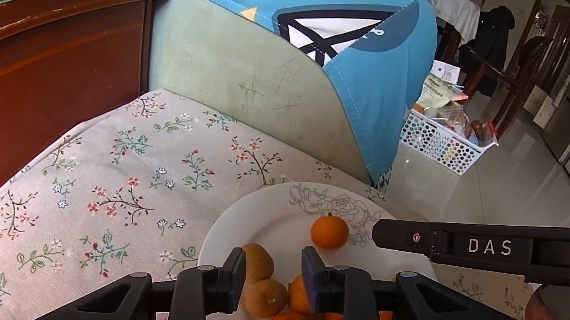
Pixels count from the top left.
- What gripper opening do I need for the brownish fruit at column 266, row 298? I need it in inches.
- 1.2in
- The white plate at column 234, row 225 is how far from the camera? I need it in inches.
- 9.5in
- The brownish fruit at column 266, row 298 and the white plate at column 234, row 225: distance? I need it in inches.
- 2.9in
